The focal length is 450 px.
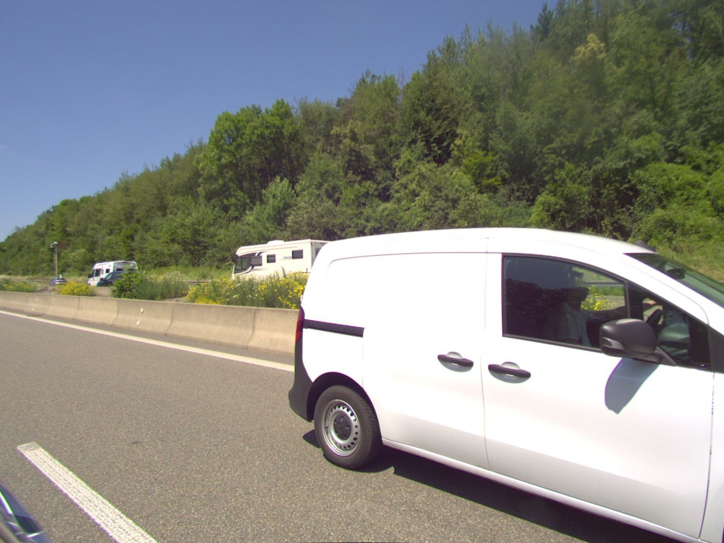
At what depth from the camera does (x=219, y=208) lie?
70704 millimetres

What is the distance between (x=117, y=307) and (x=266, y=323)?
7.36 m

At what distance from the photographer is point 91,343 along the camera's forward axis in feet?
33.9

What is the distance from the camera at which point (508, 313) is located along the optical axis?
2685mm

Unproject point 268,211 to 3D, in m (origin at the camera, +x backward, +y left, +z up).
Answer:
(-53.04, 11.02, 6.91)

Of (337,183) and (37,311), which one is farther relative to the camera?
(337,183)

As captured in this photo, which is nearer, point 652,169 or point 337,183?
point 652,169

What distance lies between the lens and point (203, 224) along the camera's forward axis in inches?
2547

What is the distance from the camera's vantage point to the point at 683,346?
2.57 m

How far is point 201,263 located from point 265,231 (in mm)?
14570

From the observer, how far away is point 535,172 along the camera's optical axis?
3855 centimetres

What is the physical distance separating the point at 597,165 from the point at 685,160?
19.0 ft

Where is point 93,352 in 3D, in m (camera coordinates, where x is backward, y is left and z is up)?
(-9.18, 5.49, -1.60)

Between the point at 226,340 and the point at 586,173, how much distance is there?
1226 inches

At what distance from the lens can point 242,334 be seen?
9.29m

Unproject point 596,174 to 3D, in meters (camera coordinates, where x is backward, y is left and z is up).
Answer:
(-30.78, -15.88, 6.37)

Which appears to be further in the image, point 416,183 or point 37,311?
point 416,183

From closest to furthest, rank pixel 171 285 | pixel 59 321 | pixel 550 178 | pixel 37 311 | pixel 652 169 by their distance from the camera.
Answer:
pixel 171 285, pixel 59 321, pixel 37 311, pixel 652 169, pixel 550 178

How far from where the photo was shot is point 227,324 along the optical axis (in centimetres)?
975

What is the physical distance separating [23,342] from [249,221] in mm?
44843

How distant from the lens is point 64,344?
10.2 metres

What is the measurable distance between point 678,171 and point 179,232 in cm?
5838

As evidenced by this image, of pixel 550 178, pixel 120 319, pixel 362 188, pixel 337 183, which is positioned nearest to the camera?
pixel 120 319
